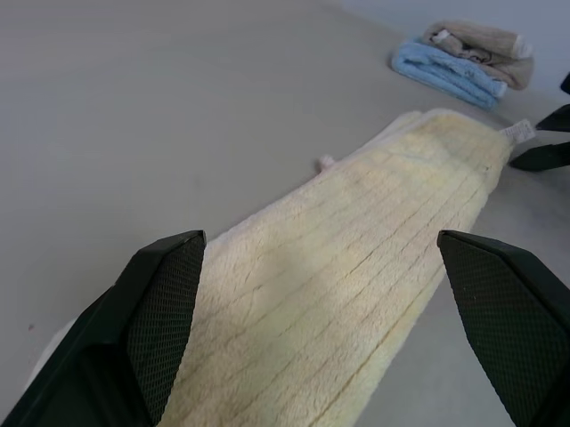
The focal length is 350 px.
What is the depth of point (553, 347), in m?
0.060
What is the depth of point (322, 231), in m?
0.229
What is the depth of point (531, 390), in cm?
6.5
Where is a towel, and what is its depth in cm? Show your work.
Location: (315, 288)
Edges: (237, 225), (410, 328)
Span in pixels = √((410 − 237)² + (328 − 225)²) = 201 px
Physical span ≈ 11.9 cm
Distance = focal length × physical span ÷ span in pixels = 350 × 11.9 ÷ 201 = 20.7 cm
